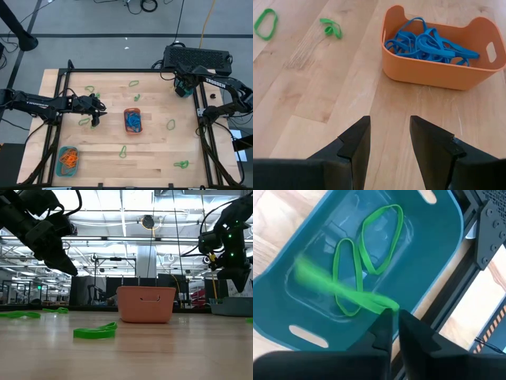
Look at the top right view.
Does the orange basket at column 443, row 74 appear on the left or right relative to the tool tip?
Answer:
Right
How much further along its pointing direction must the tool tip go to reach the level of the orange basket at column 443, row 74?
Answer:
110 mm
